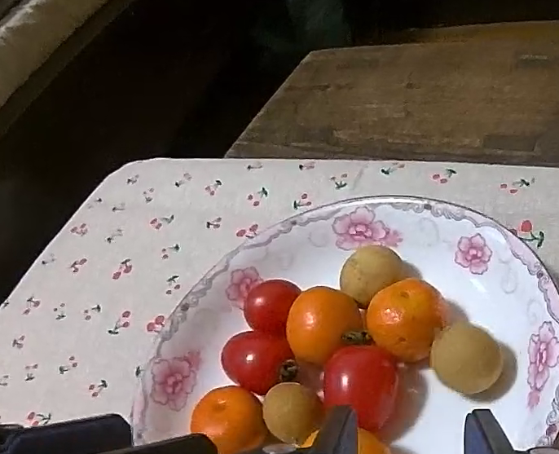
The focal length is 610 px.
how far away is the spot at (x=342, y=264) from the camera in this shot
Along the camera's viewing axis, the spot at (x=342, y=264) is 29.9 centimetres out.

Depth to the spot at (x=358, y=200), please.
The spot at (x=358, y=200) sits 29.6 centimetres from the camera.

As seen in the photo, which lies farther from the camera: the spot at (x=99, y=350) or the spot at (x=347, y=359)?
Of the spot at (x=99, y=350) and the spot at (x=347, y=359), the one farther from the camera is the spot at (x=99, y=350).

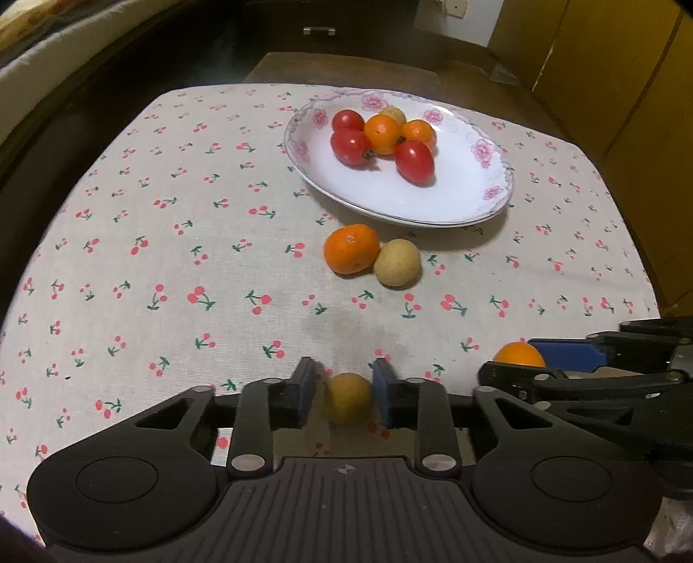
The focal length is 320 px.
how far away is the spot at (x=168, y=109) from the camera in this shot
Along the camera's viewing axis, the spot at (x=168, y=109) is 29.3 centimetres out.

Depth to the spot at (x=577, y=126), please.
The spot at (x=577, y=126) sits 67.0 centimetres from the camera.

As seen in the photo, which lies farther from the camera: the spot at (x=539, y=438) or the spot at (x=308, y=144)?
Of the spot at (x=539, y=438) and the spot at (x=308, y=144), the one farther from the camera is the spot at (x=308, y=144).

